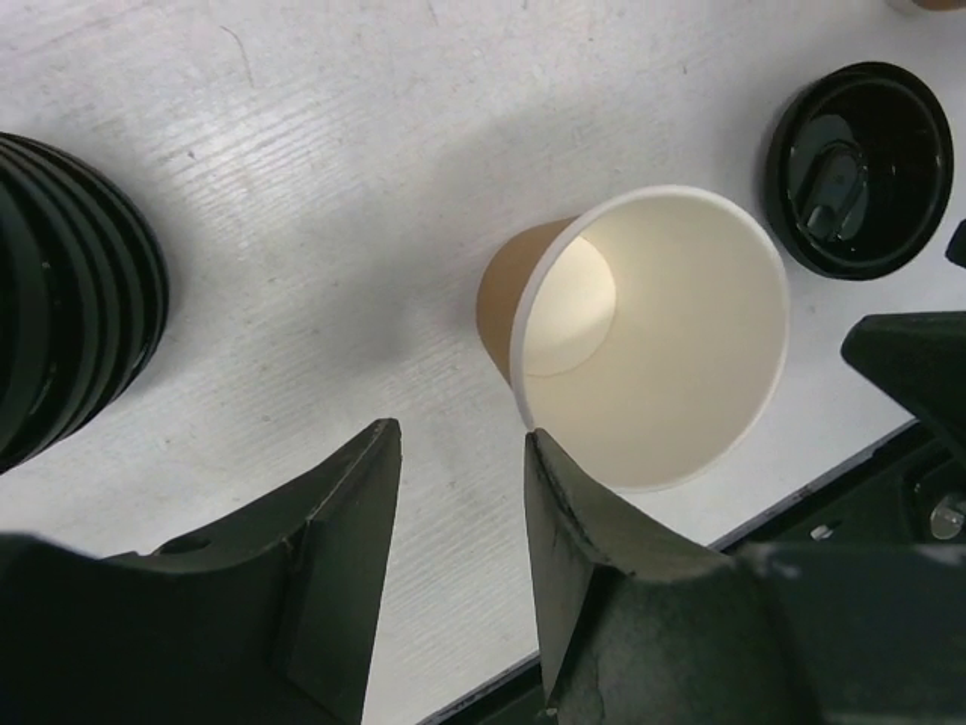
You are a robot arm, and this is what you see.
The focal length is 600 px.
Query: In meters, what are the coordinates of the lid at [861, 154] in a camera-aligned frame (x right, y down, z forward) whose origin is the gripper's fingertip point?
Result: (0.178, -0.114, 0.116)
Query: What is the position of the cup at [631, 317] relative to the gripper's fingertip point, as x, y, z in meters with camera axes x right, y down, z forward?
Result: (0.069, -0.039, 0.101)
